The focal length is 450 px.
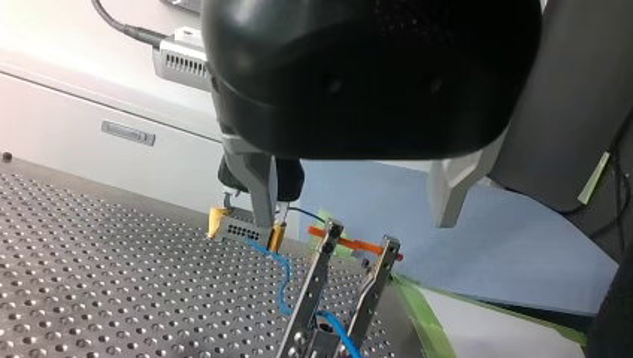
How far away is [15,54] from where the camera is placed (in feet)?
3.305

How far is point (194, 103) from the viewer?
3.461 feet

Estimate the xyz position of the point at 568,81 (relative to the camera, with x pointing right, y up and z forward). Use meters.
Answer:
(0.569, 0.258, 1.052)

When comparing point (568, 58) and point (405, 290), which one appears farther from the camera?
point (568, 58)

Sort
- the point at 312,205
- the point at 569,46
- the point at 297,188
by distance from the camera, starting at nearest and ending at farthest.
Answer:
the point at 297,188, the point at 312,205, the point at 569,46

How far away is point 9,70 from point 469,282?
3.441ft

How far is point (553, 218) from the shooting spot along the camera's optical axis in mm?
1078

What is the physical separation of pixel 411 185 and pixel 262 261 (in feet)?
1.994

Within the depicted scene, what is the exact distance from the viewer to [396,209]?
935mm

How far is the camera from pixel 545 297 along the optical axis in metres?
0.762

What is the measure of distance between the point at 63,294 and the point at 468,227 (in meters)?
0.762

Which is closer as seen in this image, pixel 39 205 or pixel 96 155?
pixel 39 205

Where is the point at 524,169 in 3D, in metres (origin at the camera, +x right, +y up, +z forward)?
(0.509, 0.060, 1.140)

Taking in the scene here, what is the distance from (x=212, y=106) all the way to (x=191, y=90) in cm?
5.9

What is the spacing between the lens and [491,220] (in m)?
0.994

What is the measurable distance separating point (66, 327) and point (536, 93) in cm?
109.1

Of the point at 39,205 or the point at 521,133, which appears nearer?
the point at 39,205

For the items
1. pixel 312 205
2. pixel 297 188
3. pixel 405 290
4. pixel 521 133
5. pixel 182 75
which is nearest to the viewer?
pixel 182 75

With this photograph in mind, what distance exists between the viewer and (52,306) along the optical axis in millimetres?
337

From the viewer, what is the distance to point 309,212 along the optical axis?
777 mm

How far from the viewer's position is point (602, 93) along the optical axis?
1.021 m

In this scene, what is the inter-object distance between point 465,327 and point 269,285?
0.260m

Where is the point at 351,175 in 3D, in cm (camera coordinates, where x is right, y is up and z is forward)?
(7.0, 4.2, 105.5)
